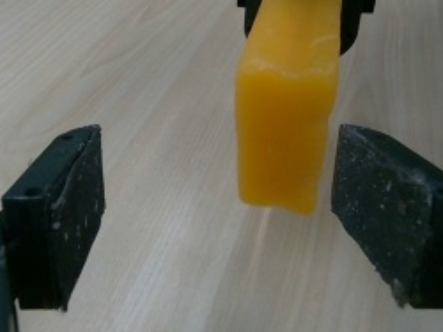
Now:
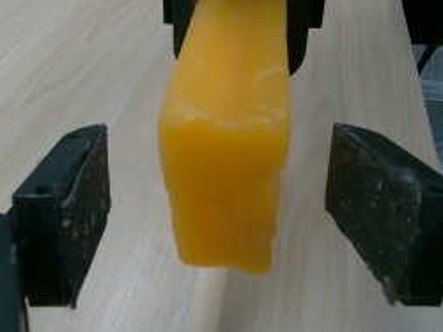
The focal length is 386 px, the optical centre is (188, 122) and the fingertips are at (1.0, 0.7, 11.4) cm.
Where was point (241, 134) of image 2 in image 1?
[299, 81]
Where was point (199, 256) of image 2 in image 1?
[256, 194]
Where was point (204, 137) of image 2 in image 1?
[270, 83]
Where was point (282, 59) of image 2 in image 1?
[336, 31]
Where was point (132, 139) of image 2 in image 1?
[179, 110]
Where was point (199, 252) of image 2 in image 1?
[256, 190]
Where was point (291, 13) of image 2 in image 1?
out of view
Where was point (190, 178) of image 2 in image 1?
[256, 119]
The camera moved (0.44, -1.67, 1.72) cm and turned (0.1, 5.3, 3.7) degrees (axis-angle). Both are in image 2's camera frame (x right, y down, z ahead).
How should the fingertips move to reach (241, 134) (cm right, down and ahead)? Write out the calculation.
In image 1: (299, 81)
Lens distortion: small
Without the rotation = (299, 81) rotated by (-0.1, -5.3, -3.7) degrees = (258, 77)
Disparity in y = 77 - 134 = -57 px
Pixels from centre = 77 - 122 = -45 px
Depth = (focal length × move down - pixels from centre × move ahead) / disparity = (386 × (-1.67) - (-45) × 1.72) / (-57) = (-644.62 - (-77.4)) / (-57) = -567.22 / (-57) = 10.0 cm
Right of the camera = (x - centre x) × depth / focal length = (241 - 188) × 10.0 / 386 = 1.4 cm
Down from the camera = (y - centre y) × depth / focal length = (134 - 122) × 10.0 / 386 = 0.3 cm
From the fingertips = (right, down, depth) - fingertips = (1.4, 0.3, 10.0) - (1.0, 0.7, 11.4) = (0.4, -0.4, -1.4) cm
Between the fingers? yes
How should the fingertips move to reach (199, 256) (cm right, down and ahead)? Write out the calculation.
In image 1: (256, 194)
Lens distortion: small
Without the rotation = (256, 194) rotated by (-0.1, -5.3, -3.7) degrees = (224, 190)
Disparity in y = 190 - 256 = -66 px
Pixels from centre = 190 - 122 = 68 px
Depth = (focal length × move down - pixels from centre × move ahead) / disparity = (386 × (-1.67) - 68 × 1.72) / (-66) = (-644.62 - 116.96) / (-66) = -761.58 / (-66) = 11.5 cm
Right of the camera = (x - centre x) × depth / focal length = (199 - 188) × 11.5 / 386 = 0.3 cm
Down from the camera = (y - centre y) × depth / focal length = (256 - 122) × 11.5 / 386 = 4.0 cm
From the fingertips = (right, down, depth) - fingertips = (0.3, 4.0, 11.5) - (1.0, 0.7, 11.4) = (-0.7, 3.3, 0.1) cm
Between the fingers? no
